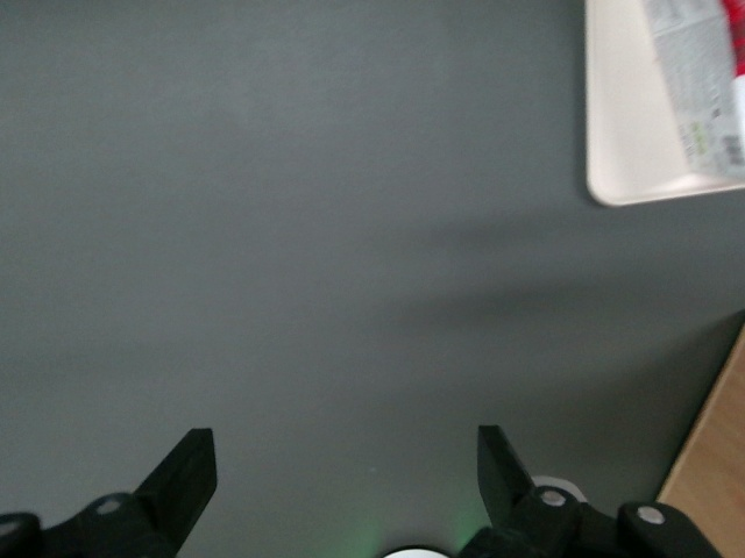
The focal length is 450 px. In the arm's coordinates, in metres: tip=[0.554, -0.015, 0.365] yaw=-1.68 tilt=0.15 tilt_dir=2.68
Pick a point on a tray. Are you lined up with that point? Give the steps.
Tray: at (616, 140)
Going straight down, the gripper lands at: (379, 233)
Offset right in the picture ≈ 0.245 m
Offset up in the picture ≈ 0.099 m
Picture right, in the arm's axes = (cos(yaw), sin(yaw)) = (cos(-1.68), sin(-1.68)) = (-0.109, -0.994)
Picture up, in the arm's axes = (-sin(yaw), cos(yaw)) = (0.994, -0.109)
Move = offset right * picture right + offset up * picture up = 0.245 * (-0.109, -0.994) + 0.099 * (0.994, -0.109) = (0.072, -0.254) m
Target = tip + move = (0.554, -0.015) + (0.072, -0.254) = (0.626, -0.269) m
Distance to move = sqrt(0.072^2 + (-0.254)^2) = 0.264 m
Lined up (within 0.02 m)? 0.264 >= 0.02, so no
